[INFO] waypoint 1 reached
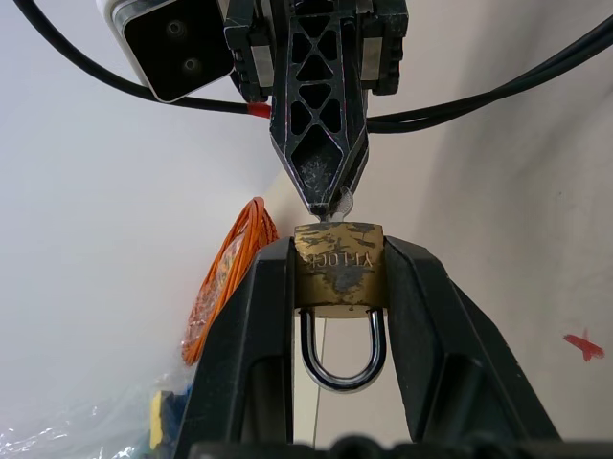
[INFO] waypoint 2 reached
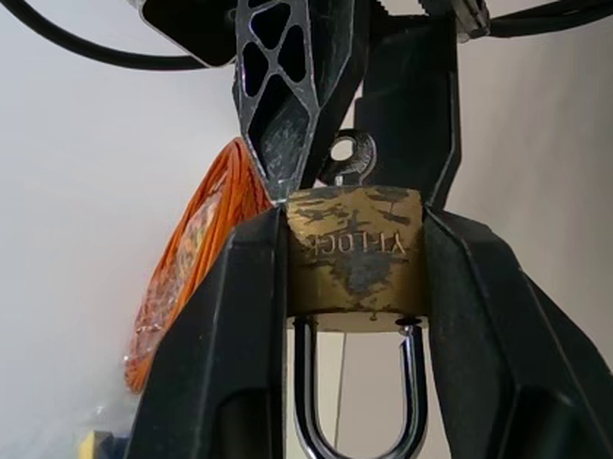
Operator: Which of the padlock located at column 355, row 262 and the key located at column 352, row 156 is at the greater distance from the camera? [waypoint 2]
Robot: The key.
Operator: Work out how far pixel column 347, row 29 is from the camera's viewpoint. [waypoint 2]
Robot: About 111 mm.
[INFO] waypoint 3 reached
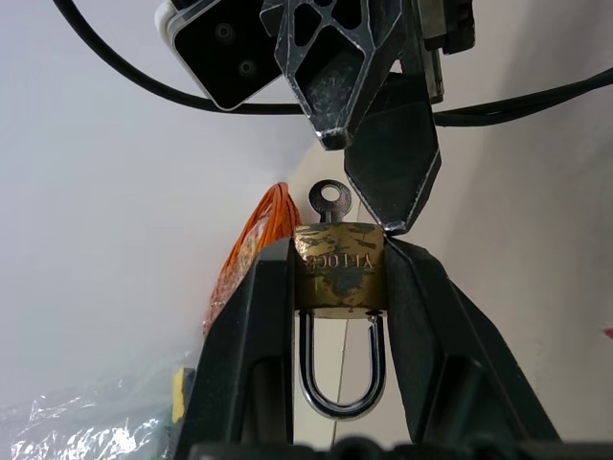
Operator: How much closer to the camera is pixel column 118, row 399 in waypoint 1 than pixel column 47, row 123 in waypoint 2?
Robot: 154 mm.
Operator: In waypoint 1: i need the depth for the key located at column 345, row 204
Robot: About 112 mm.
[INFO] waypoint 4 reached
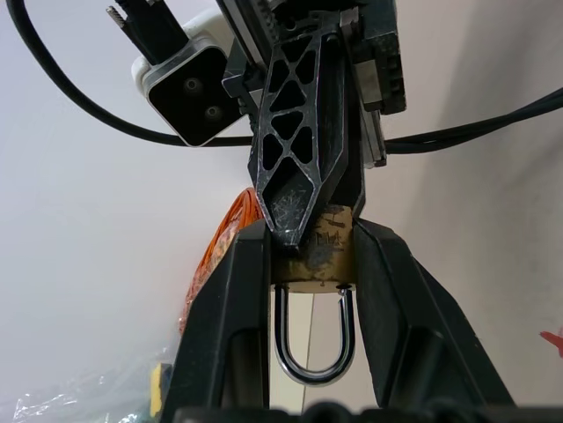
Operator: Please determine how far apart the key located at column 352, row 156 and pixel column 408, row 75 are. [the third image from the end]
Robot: About 56 mm.
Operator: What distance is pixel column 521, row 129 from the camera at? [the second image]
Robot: About 273 mm.
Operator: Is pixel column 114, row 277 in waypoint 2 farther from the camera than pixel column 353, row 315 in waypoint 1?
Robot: Yes.
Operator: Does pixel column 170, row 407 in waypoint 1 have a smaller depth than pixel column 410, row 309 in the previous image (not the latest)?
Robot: No.
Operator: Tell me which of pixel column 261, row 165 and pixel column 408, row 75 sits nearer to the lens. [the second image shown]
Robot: Pixel column 261, row 165.
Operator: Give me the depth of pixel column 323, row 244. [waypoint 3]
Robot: About 95 mm.
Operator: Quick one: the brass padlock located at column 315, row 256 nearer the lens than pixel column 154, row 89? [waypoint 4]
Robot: Yes.
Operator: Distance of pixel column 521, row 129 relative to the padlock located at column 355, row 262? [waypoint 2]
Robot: About 210 mm.
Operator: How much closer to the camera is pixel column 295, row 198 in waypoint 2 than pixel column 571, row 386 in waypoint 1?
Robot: 46 mm.
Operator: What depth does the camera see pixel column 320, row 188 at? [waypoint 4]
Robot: About 91 mm.
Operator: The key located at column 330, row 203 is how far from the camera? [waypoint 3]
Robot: About 105 mm.
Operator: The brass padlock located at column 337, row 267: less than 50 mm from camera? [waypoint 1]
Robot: No.
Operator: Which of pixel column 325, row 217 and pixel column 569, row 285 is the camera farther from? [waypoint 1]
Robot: Pixel column 569, row 285.
